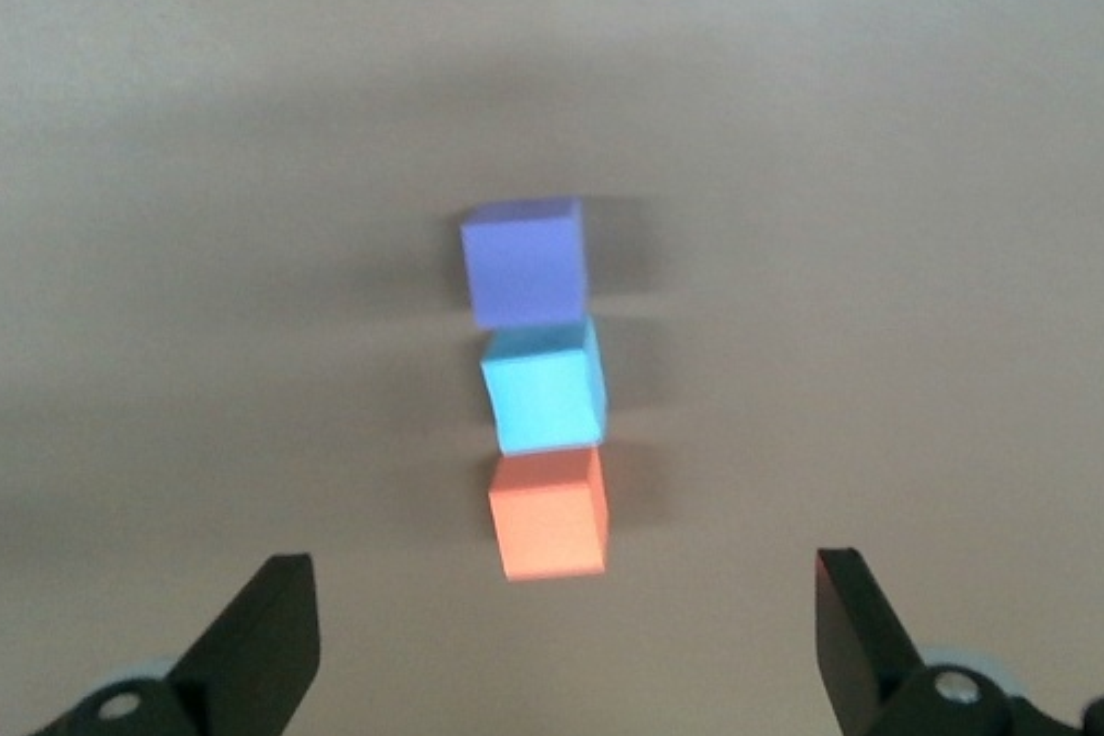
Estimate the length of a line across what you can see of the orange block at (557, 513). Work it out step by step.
Physical size ≈ 6.8 cm
Edge pixels: (496, 521), (605, 508)
Size in pixels = sqrt((605 - 496)^2 + (521 - 508)^2) = 110 px
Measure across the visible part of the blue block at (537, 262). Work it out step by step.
Physical size ≈ 6.5 cm
Edge pixels: (467, 267), (582, 259)
Size in pixels = sqrt((582 - 467)^2 + (267 - 259)^2) = 115 px
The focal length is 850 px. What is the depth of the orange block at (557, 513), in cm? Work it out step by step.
Depth = focal length * physical size / size in pixels = 850 * 6.8 / 110 = 52.5 cm
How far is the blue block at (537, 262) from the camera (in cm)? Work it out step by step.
Depth = focal length * physical size / size in pixels = 850 * 6.5 / 115 = 48.0 cm
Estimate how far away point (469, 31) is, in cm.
49.4
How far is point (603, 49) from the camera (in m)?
0.49
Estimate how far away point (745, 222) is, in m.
0.52
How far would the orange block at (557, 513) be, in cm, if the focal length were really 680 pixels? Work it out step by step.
Depth = focal length * physical size / size in pixels = 680 * 6.8 / 110 = 42.0 cm
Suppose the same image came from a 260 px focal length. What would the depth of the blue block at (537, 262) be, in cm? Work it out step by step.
Depth = focal length * physical size / size in pixels = 260 * 6.5 / 115 = 14.7 cm
